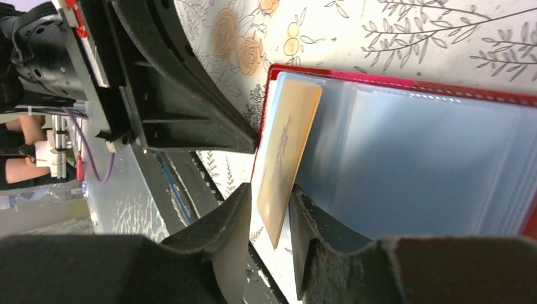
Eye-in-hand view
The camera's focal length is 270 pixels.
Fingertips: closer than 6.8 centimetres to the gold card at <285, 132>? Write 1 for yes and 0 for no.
1
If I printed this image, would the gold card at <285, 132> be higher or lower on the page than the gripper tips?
higher
